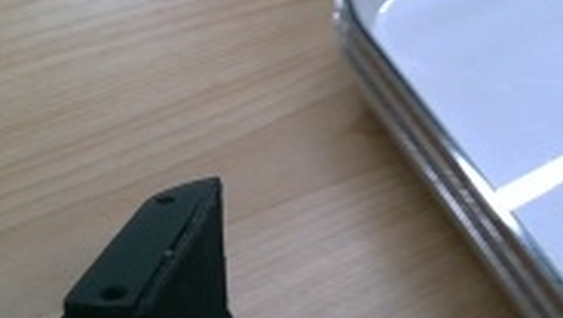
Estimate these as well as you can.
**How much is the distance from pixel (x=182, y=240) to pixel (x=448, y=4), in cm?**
13.0 cm.

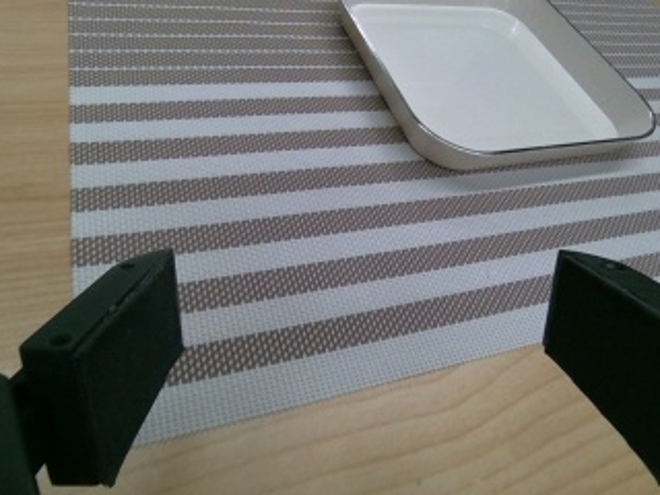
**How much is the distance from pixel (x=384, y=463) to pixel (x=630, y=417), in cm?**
8.0 cm.

